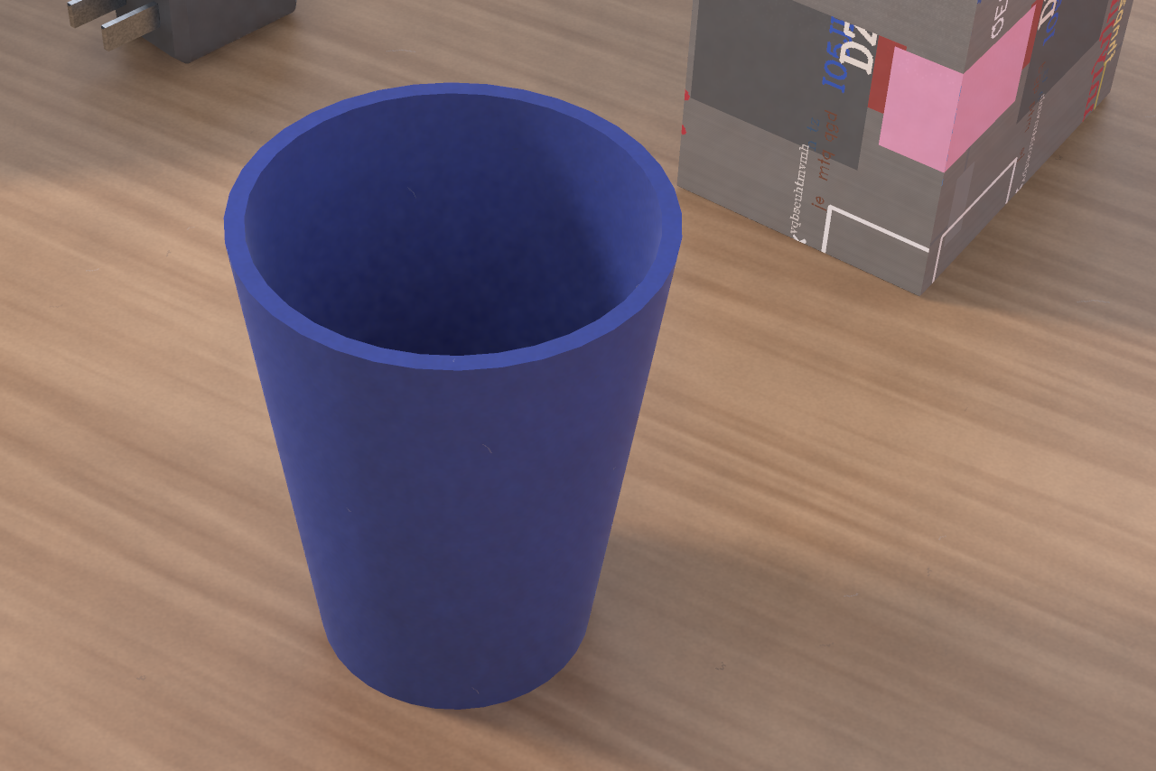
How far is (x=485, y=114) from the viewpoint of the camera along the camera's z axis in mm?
338

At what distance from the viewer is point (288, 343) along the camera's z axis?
11.70 inches

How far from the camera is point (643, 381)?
1.053 ft

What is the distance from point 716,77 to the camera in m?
0.44

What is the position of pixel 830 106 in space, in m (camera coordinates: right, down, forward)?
(0.051, -0.056, 0.424)

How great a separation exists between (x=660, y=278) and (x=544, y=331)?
0.187ft

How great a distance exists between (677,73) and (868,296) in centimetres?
8.7

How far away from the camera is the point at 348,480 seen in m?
0.31

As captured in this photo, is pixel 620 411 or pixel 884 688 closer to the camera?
pixel 620 411

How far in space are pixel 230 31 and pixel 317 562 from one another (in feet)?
0.62

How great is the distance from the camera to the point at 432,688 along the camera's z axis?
351 millimetres

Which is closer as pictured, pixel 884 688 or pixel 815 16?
pixel 884 688

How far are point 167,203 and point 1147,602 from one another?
0.719ft

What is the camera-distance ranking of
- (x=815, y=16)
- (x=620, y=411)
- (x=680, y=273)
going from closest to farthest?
(x=620, y=411), (x=815, y=16), (x=680, y=273)

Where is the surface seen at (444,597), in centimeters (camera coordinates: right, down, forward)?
(-2.1, 3.3, 33.0)

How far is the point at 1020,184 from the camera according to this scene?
464mm

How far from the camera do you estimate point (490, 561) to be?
0.32 metres
